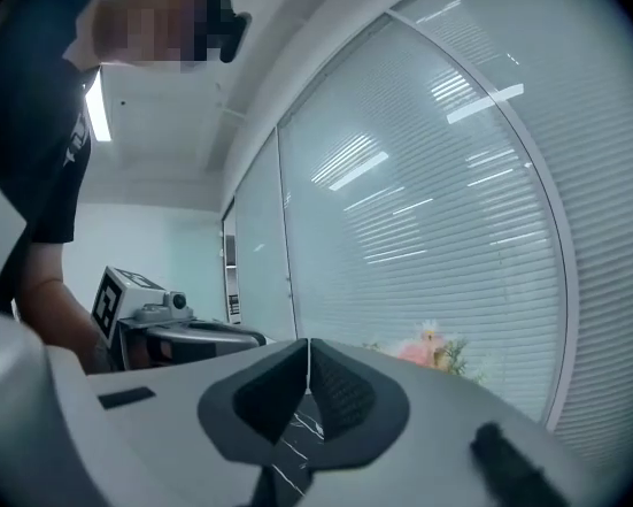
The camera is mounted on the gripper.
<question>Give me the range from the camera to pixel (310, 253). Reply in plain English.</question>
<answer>Roughly 900 mm from the viewpoint.</answer>
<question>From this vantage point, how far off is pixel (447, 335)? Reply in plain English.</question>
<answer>Approximately 418 mm.</answer>
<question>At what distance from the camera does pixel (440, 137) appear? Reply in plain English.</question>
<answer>It's roughly 418 mm from the lens.</answer>
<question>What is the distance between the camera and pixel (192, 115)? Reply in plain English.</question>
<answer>It's roughly 1691 mm from the lens.</answer>
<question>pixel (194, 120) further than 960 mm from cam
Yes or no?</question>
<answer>yes</answer>
